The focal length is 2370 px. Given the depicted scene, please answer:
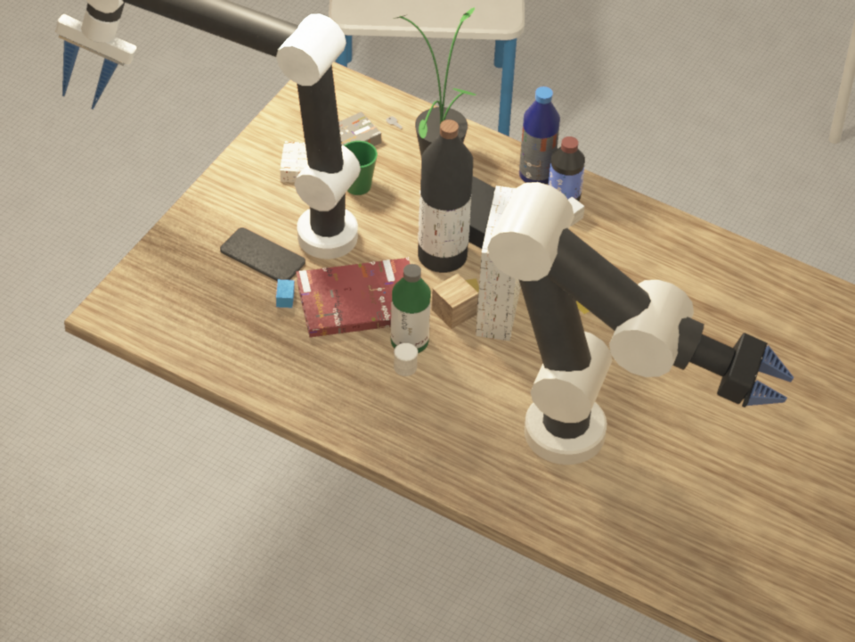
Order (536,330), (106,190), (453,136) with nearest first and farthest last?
(536,330) < (453,136) < (106,190)

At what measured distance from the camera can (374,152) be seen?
4.23 metres

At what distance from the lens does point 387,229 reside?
13.805 ft

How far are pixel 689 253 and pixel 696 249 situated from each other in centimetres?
1.6

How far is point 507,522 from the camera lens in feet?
12.42

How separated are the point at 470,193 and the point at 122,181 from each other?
1742mm

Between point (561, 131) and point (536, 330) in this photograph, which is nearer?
point (536, 330)

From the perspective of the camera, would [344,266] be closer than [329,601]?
Yes

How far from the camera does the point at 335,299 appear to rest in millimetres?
4066

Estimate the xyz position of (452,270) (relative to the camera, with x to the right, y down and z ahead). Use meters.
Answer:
(0.044, -0.088, 4.143)

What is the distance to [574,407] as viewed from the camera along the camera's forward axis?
12.350 ft

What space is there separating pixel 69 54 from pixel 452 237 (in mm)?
764

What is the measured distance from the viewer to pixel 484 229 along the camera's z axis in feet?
13.63

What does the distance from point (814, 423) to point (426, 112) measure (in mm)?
912

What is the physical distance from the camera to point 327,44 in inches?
151.50

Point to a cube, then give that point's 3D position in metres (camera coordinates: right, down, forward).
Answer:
(454, 300), at (0.046, -0.034, 4.024)

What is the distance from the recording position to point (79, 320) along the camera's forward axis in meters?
4.04

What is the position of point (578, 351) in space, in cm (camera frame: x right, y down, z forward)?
(23.7, 4.8, 372.4)
